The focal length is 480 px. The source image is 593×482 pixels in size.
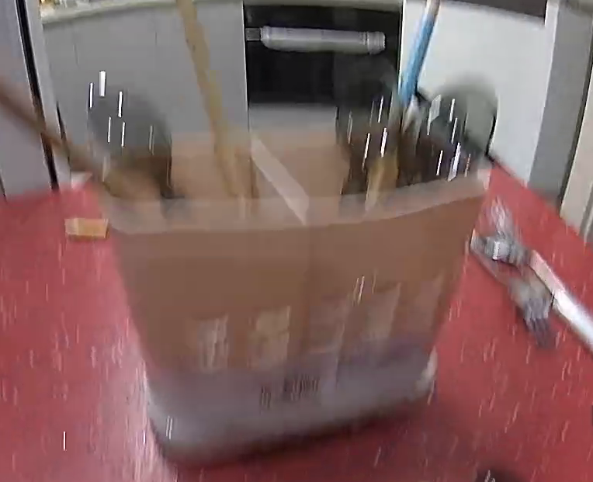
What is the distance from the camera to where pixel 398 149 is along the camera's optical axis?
23.5cm

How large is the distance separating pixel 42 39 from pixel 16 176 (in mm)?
177

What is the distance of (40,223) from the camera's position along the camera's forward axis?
45.6 centimetres

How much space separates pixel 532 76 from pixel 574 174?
174 mm

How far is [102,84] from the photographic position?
1832mm

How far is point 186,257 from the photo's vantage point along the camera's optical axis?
16.4 cm

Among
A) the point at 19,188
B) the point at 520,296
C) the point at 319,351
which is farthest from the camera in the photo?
the point at 19,188

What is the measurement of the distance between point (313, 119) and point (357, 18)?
46.7 centimetres

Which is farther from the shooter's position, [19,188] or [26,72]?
[19,188]

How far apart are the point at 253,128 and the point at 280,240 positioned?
1860 mm

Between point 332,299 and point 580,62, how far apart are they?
0.578 meters

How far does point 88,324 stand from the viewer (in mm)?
312

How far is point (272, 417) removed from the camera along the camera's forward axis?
0.224 metres

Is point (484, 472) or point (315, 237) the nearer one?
point (315, 237)

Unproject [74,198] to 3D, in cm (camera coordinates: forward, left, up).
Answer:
(50.9, 25.0, 5.9)

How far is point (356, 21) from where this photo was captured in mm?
1746

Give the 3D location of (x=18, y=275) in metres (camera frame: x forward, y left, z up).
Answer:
(0.370, 0.241, -0.019)

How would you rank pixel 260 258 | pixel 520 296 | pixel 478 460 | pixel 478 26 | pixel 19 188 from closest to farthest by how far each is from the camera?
pixel 260 258
pixel 478 460
pixel 520 296
pixel 19 188
pixel 478 26

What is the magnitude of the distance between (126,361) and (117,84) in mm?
1838

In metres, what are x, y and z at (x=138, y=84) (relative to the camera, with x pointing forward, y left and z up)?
(1.848, 0.616, 0.679)

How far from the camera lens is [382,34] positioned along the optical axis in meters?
1.769

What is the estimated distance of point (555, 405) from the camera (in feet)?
0.876

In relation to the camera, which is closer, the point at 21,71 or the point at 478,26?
the point at 21,71
